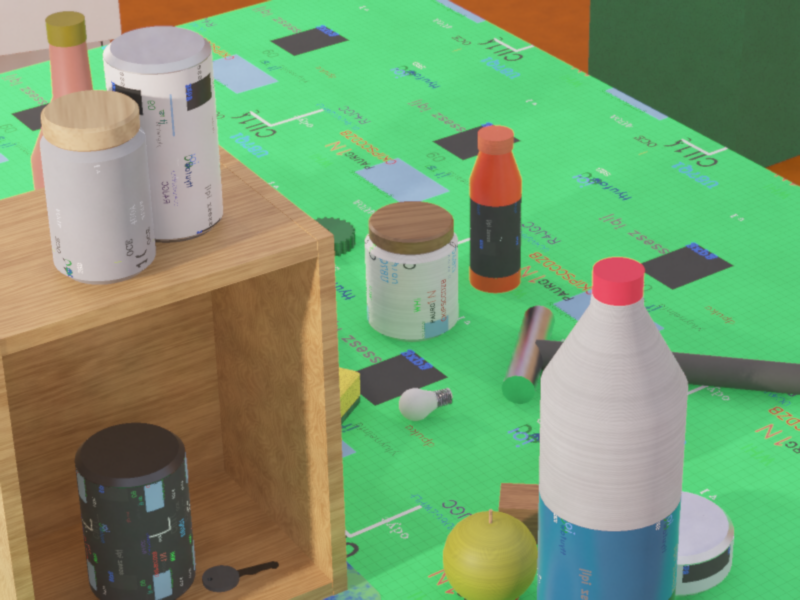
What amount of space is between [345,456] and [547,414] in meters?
0.38

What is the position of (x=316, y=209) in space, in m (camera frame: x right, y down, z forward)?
(-0.078, -0.084, 1.956)

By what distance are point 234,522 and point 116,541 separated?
13.7cm

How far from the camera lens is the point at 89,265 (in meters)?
1.26

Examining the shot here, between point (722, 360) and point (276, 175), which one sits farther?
point (276, 175)

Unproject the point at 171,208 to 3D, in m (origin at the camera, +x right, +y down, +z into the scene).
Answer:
(-0.142, -0.057, 1.303)

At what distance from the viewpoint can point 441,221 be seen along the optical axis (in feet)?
5.66

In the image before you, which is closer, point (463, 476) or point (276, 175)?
point (463, 476)

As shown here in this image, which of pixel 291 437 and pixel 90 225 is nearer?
pixel 90 225

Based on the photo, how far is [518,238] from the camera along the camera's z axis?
5.910 feet

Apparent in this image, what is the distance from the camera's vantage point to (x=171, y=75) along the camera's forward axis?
1.26 metres

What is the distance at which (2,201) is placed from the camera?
1372 mm

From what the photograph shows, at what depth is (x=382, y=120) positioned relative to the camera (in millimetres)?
2118

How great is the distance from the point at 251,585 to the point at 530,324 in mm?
382

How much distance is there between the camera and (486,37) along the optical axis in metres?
2.29

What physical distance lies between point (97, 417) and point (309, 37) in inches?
35.51

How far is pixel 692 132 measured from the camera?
208.1 centimetres

